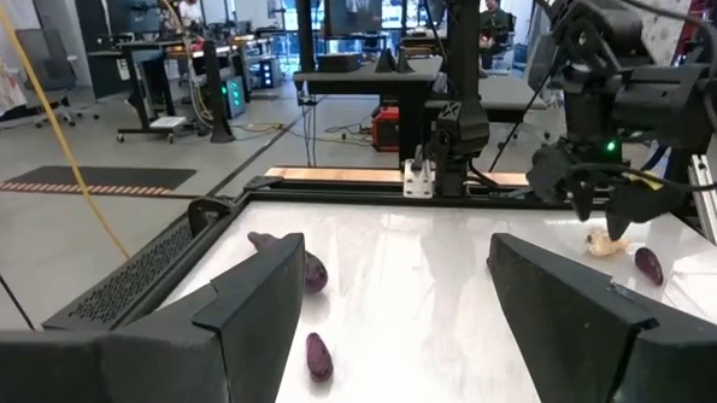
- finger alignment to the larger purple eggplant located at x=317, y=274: 2.6in left / 7.5in down
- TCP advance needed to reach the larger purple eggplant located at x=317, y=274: 11.7in
